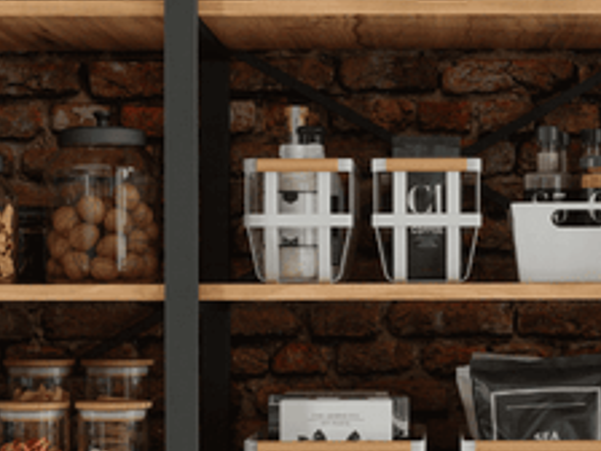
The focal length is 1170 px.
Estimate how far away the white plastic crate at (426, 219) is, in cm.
188.5
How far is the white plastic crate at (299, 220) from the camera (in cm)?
188.7
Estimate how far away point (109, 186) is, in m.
1.940
